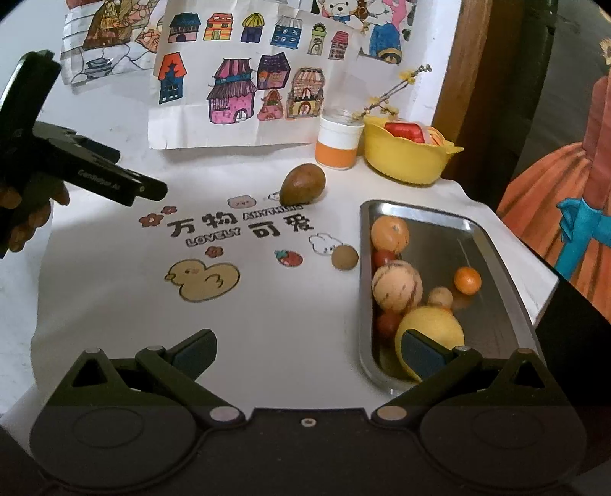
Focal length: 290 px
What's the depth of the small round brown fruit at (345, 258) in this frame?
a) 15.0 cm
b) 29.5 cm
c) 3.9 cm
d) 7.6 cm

b) 29.5 cm

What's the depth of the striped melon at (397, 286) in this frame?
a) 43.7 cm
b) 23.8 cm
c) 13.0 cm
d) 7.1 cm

b) 23.8 cm

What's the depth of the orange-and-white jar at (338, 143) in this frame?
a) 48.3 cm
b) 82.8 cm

a) 48.3 cm

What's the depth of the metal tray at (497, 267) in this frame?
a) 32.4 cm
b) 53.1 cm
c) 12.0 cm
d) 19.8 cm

a) 32.4 cm

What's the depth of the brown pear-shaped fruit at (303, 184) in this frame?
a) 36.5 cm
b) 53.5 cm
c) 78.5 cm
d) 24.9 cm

a) 36.5 cm

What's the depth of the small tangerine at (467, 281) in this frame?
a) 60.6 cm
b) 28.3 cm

b) 28.3 cm

